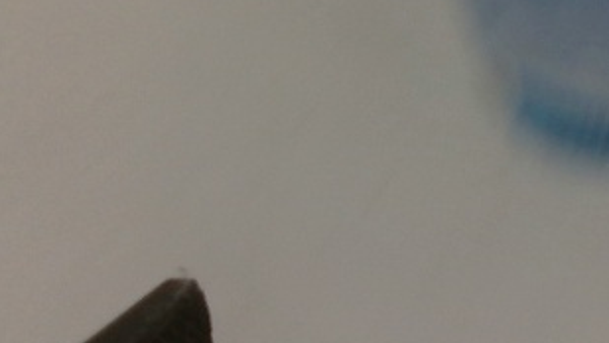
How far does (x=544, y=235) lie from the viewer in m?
0.230

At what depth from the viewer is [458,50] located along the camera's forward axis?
0.820 feet

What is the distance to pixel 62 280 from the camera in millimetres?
254

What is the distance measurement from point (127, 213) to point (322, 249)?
55mm

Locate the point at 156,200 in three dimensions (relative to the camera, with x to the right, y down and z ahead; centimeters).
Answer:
(-4.0, 0.8, 25.4)

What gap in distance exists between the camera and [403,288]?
0.236m

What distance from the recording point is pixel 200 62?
26.3 centimetres

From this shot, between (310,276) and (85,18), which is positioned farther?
(85,18)

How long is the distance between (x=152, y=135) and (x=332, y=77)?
5.3cm

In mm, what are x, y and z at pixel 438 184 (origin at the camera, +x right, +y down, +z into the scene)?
(36, 4, 241)

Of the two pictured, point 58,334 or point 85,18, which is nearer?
point 58,334

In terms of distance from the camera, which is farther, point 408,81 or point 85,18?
point 85,18

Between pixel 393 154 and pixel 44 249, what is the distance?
9.8cm

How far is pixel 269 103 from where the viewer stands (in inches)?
10.07

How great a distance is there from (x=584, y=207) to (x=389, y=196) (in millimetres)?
53

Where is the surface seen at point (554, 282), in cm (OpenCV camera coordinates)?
(6.4, 2.9, 22.7)

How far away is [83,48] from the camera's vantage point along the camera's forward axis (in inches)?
10.77

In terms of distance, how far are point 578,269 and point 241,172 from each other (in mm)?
95

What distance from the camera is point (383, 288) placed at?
0.779 ft

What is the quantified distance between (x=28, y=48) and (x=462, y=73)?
12.9 cm

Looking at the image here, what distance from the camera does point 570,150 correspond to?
0.234 m
